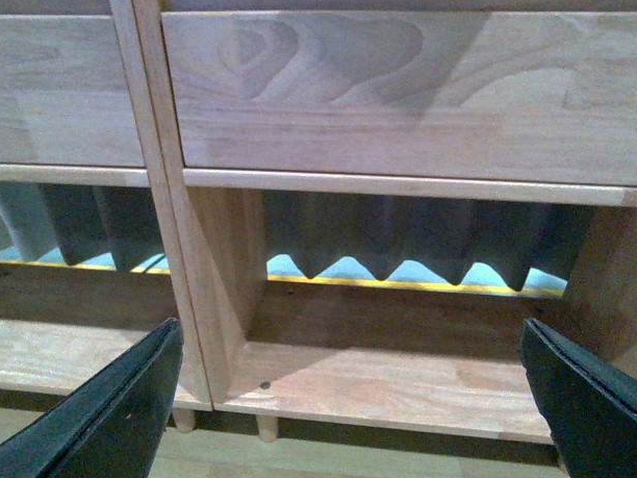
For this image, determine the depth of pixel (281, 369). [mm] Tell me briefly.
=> Roughly 649 mm from the viewpoint.
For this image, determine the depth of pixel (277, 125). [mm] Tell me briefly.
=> Roughly 360 mm from the viewpoint.
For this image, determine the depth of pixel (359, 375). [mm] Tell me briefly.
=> Roughly 640 mm from the viewpoint.
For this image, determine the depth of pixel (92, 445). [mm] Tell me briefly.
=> Roughly 66 mm from the viewpoint.
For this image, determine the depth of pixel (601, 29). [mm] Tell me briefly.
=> Roughly 306 mm from the viewpoint.
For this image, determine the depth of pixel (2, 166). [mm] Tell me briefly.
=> Roughly 417 mm from the viewpoint.
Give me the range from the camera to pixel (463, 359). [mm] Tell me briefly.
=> About 673 mm.
